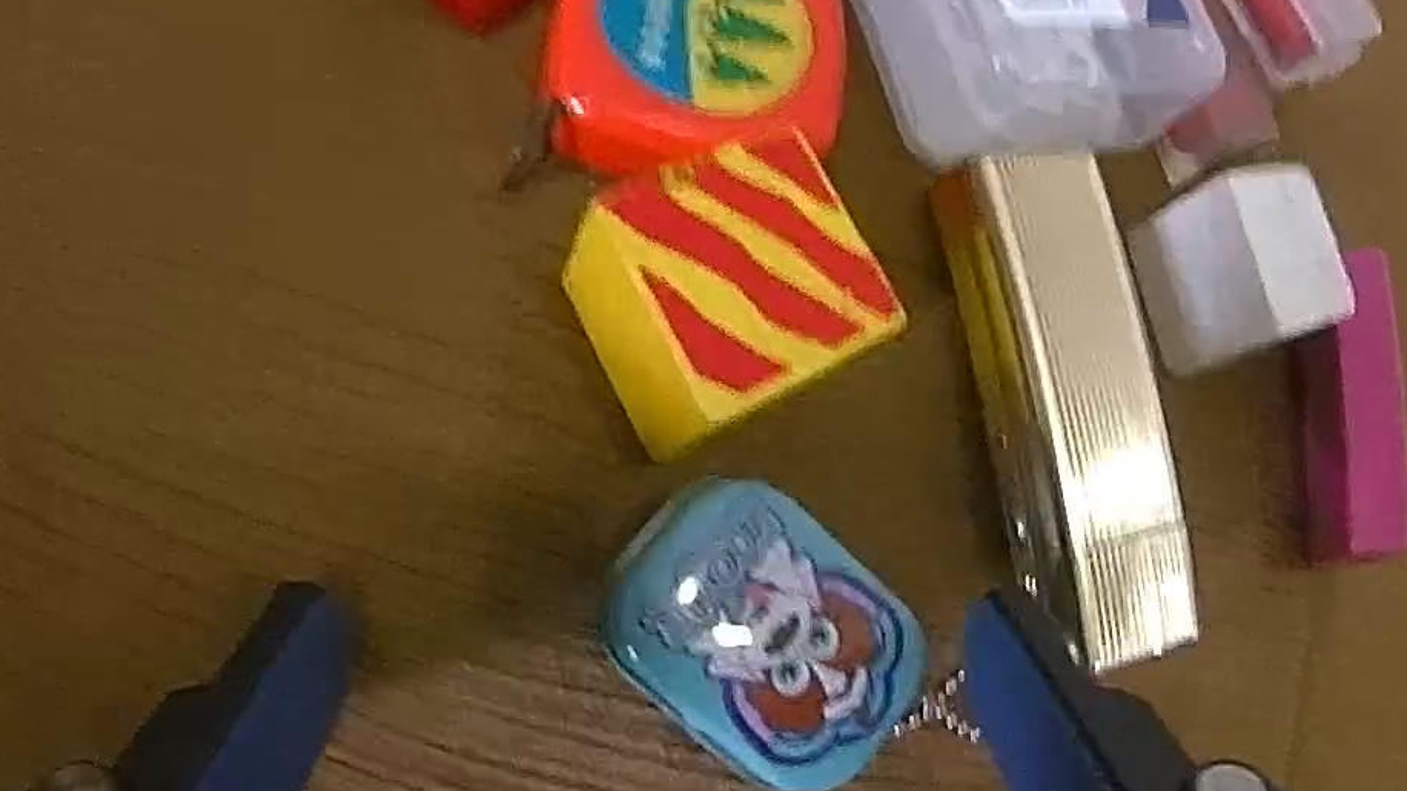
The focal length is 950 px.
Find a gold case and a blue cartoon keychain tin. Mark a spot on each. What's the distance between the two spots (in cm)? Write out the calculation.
Gold case: at (1079, 384), depth ~ 11.7 cm
Blue cartoon keychain tin: at (767, 679), depth ~ 9.8 cm
Offset in the image plane ~ 5.3 cm
Depth offset = 11.7 - 9.8 = 1.9 cm
Total distance = sqrt(offset in the image plane**2 + depth offset**2) = sqrt(5.3**2 + 1.9**2) = 5.6 cm
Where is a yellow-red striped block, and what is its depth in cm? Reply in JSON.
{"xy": [741, 292], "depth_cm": 9.9}
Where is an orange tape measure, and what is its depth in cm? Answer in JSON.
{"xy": [695, 39], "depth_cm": 11.6}
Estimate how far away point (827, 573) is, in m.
0.103
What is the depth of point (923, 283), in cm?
13.3
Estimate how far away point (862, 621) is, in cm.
10.3
